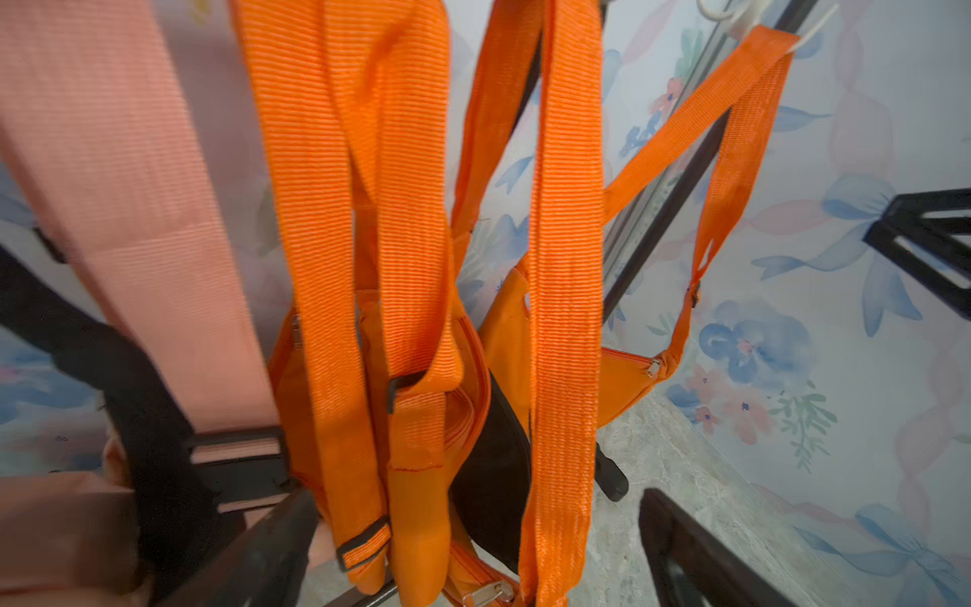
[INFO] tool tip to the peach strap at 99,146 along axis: 3.8 cm
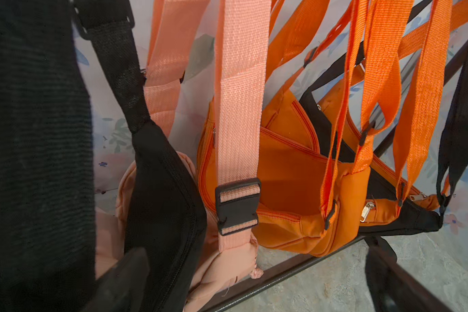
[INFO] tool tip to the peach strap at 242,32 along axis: 7.3 cm
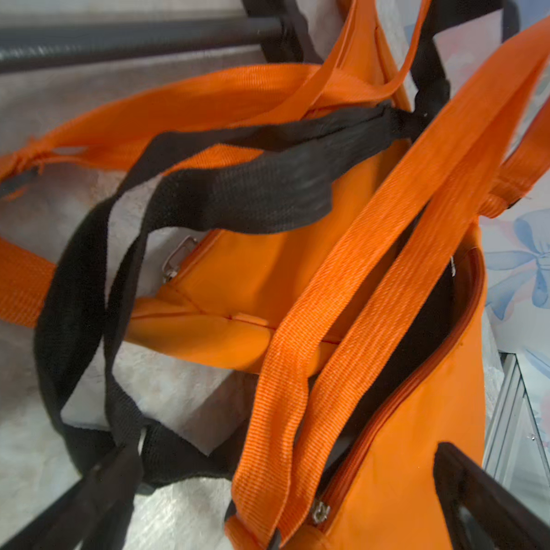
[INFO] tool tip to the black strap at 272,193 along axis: 4.3 cm
